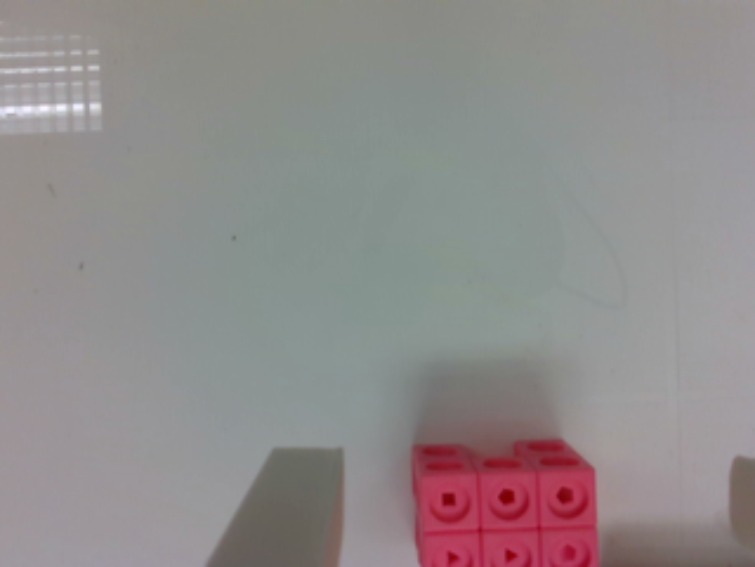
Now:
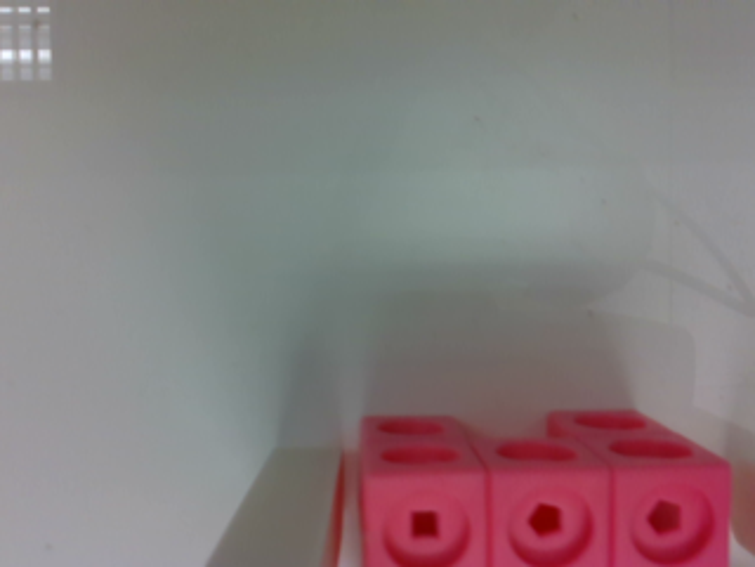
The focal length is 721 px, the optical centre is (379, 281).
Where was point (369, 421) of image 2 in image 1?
[417, 447]
